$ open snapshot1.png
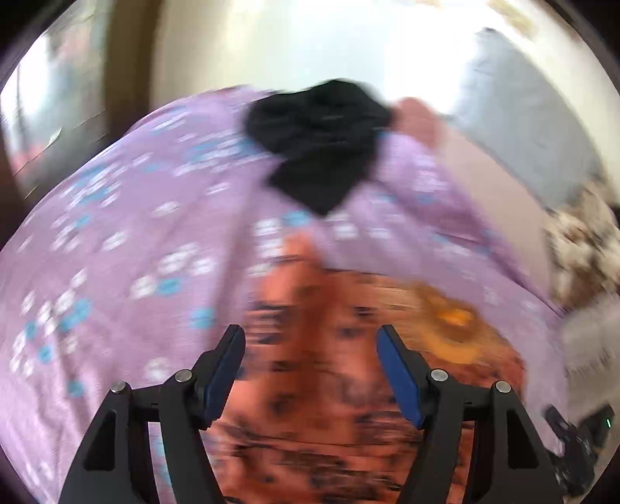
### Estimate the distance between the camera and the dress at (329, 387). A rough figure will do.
0.17 m.

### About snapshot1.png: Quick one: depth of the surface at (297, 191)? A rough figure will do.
0.34 m.

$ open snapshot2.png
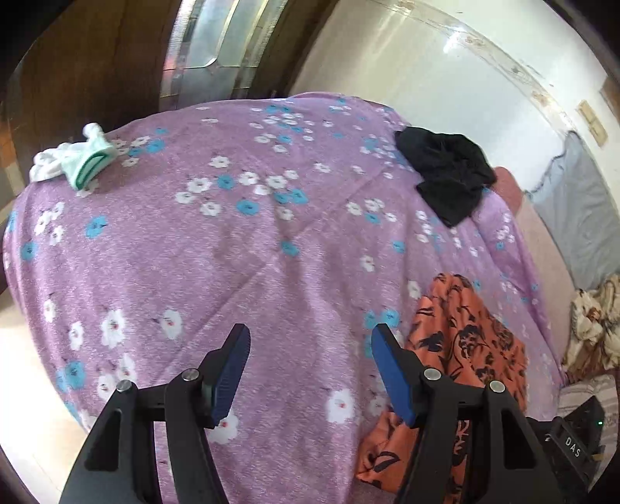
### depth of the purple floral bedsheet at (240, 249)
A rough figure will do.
0.20 m.

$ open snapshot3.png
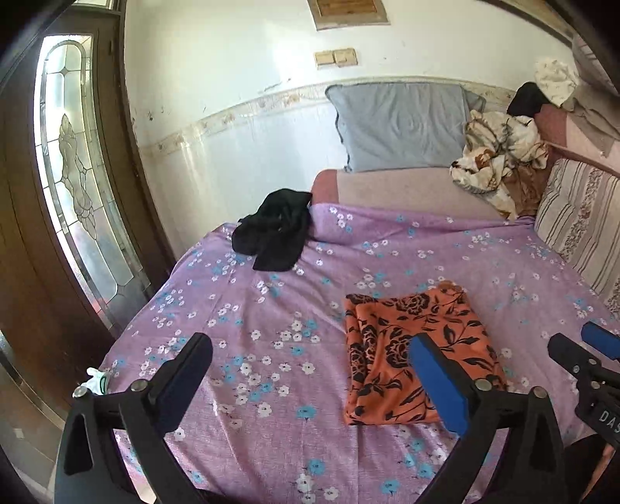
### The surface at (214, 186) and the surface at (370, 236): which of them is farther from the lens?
The surface at (214, 186).

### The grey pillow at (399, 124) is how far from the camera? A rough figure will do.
0.72 m.

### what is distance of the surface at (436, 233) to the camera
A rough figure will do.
0.67 m.

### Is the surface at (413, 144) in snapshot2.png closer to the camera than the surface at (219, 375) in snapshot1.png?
No.

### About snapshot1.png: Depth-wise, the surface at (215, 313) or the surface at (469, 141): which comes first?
The surface at (215, 313).

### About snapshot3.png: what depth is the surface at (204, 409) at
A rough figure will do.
0.31 m.

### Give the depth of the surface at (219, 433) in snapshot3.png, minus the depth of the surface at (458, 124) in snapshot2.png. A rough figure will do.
-0.35 m.

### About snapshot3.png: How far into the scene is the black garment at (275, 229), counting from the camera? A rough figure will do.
0.76 m.

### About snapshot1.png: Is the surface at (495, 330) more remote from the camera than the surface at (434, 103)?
No.

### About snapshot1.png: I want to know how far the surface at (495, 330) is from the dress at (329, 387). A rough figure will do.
0.35 m.

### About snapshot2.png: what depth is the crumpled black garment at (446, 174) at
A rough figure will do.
0.43 m.

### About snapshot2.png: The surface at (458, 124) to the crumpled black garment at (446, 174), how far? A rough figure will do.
0.43 m.

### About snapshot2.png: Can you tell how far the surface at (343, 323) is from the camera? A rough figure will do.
0.20 m.

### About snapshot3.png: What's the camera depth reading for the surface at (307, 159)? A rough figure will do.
0.94 m.

